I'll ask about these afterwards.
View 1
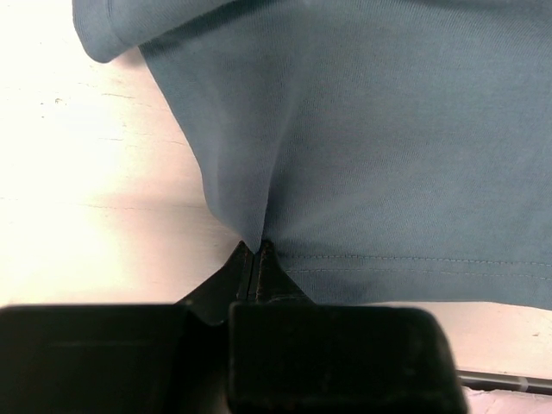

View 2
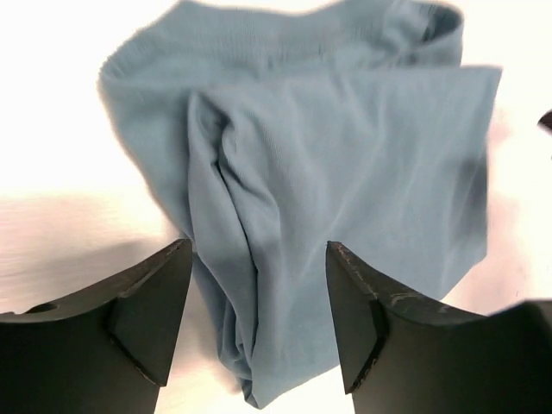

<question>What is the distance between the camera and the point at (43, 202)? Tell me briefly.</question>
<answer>The point at (43, 202) sits about 17 cm away.</answer>
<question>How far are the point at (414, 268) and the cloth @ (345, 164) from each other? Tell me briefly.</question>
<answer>I'd say 10 cm.</answer>
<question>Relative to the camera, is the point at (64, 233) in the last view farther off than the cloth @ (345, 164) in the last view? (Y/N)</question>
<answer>N.</answer>
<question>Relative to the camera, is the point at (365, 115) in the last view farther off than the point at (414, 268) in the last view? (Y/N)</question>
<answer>N.</answer>
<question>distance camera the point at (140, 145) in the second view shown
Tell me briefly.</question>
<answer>It's about 18 cm away.</answer>
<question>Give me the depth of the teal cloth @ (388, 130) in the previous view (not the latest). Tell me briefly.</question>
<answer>About 12 cm from the camera.</answer>
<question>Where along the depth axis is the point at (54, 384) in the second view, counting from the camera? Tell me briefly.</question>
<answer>Close to 6 cm.</answer>
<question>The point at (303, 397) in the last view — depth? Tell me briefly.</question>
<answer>Looks like 28 cm.</answer>
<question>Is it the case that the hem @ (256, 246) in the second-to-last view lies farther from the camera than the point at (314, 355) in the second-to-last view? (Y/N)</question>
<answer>Y.</answer>
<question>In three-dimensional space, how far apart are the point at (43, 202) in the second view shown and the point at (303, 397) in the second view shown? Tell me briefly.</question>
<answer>I get 24 cm.</answer>
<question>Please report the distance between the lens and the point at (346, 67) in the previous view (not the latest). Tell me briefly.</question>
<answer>It's 11 cm away.</answer>
